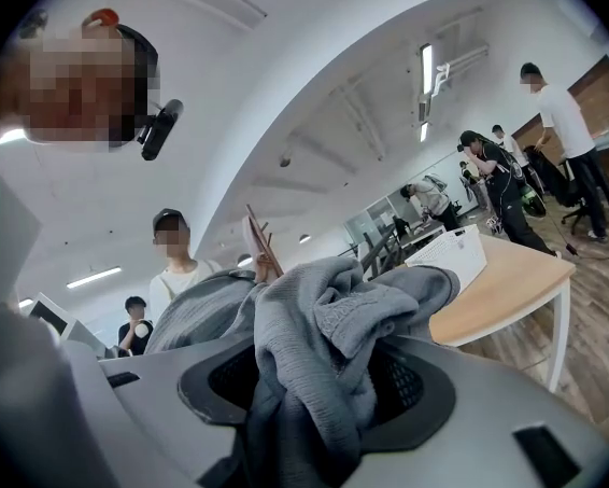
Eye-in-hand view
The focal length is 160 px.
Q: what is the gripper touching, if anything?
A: a grey piece of fabric, it seems
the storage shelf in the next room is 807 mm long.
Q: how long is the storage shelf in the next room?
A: the storage shelf in the next room is 807 mm long.
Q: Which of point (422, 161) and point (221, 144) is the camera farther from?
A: point (422, 161)
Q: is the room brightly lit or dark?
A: brightly lit
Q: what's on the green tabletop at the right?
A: the tabletop is light wood, not green; a white basket is on it
